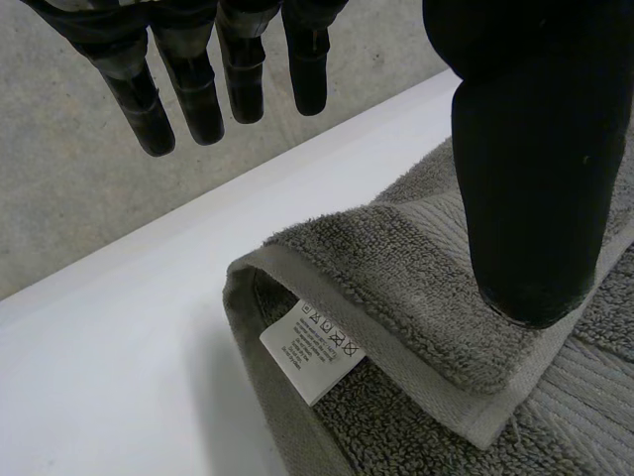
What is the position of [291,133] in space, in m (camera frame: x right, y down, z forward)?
(-0.045, -0.184, 0.664)

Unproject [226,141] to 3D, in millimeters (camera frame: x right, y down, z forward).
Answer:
(-146, -160, 620)

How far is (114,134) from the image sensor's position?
1.814 ft

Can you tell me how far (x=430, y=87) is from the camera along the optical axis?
0.695 m

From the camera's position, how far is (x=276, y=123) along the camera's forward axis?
649 millimetres

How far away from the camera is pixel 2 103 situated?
49.4cm

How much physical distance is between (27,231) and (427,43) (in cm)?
73.7

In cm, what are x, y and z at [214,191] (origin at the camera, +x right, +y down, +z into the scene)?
(-16.4, -7.8, 61.5)

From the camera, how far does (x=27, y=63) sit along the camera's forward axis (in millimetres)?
494

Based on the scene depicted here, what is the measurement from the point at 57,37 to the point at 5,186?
0.209 meters

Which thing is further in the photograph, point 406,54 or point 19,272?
point 406,54

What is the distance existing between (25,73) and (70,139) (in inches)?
3.54

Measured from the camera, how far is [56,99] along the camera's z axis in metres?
0.515

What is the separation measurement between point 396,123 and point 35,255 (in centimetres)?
56.1

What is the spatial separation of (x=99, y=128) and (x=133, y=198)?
10.7cm

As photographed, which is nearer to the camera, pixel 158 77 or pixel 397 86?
pixel 158 77

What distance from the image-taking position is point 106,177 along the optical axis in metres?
0.562

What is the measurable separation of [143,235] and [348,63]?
0.444 m

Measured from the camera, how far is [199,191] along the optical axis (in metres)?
0.620

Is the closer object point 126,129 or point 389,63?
point 126,129

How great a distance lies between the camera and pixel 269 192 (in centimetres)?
52.5
